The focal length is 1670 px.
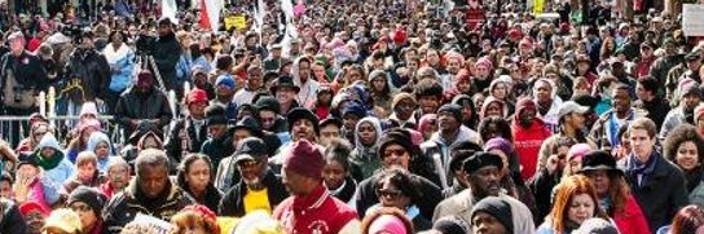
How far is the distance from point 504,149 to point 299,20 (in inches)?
1303

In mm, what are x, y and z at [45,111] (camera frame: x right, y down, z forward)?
(-3970, -67, 21511)

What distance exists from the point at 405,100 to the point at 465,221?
19.8 ft

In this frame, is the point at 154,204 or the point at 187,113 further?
the point at 187,113

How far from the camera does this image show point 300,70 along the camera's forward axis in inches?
775

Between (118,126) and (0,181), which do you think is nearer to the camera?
(0,181)

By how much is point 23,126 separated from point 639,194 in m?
10.5

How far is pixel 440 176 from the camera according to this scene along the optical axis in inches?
487

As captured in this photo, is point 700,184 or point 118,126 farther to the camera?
point 118,126

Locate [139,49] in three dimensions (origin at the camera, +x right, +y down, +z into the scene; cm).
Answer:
(-374, -118, 2921)

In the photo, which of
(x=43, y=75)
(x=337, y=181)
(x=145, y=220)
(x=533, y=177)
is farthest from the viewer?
(x=43, y=75)

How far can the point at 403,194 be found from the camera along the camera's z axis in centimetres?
935

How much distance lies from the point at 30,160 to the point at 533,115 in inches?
174

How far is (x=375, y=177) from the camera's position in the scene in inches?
394

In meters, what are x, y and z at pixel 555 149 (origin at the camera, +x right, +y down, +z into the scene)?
(1.52, 0.24, 12.50)

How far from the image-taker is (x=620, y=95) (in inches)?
600

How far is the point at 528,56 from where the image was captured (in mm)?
24605

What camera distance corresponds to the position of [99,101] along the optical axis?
822 inches

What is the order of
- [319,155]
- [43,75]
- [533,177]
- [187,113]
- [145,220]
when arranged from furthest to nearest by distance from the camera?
[43,75]
[187,113]
[533,177]
[319,155]
[145,220]

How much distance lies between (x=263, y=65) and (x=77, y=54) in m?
3.02

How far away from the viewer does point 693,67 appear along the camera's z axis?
66.9 ft

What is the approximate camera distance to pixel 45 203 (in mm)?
11845

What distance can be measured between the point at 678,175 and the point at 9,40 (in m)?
12.7
